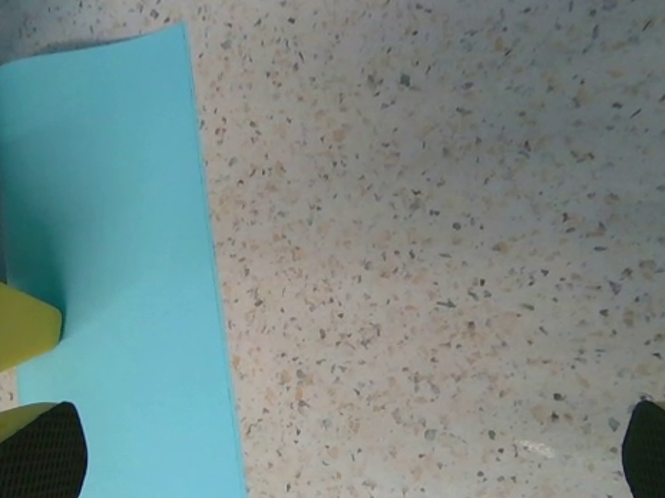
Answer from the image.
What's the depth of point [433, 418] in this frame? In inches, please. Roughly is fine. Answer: 6 inches.
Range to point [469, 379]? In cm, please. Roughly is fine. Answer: I'd say 16 centimeters.
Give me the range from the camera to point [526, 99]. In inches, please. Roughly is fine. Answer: 6 inches.
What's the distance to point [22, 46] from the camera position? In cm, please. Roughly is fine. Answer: Roughly 25 centimeters from the viewpoint.
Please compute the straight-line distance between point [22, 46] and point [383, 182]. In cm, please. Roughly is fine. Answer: ~19 centimeters
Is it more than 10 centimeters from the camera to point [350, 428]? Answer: Yes.
